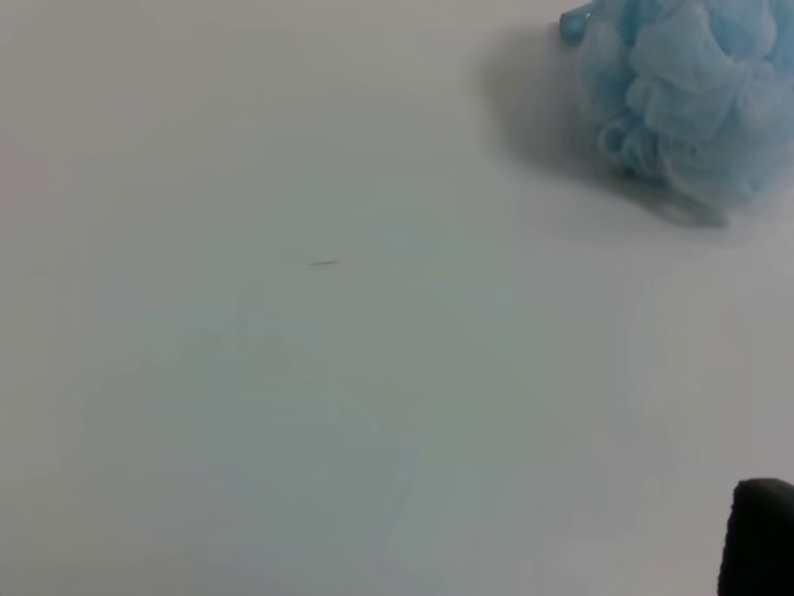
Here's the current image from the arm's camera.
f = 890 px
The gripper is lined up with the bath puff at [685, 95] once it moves 16.6 cm to the right and 1.5 cm up.
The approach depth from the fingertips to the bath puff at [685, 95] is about 33.2 cm.
